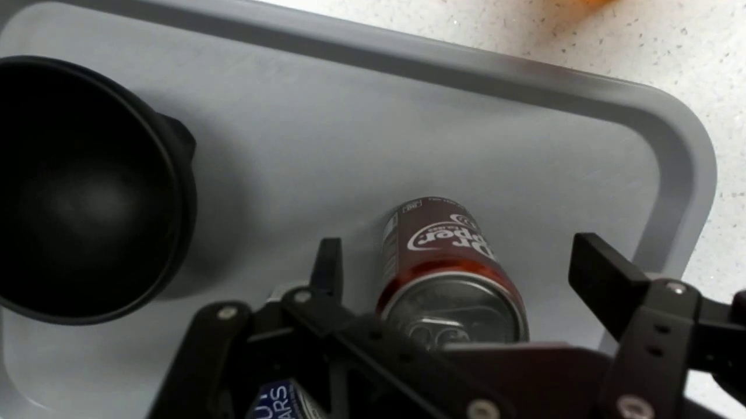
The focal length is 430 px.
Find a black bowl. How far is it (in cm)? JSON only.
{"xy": [90, 195], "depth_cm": 23.5}
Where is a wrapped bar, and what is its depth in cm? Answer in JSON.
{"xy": [279, 401], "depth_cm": 26.1}
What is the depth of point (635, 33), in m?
0.220
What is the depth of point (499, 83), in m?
0.220
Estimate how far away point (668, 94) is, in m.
0.212
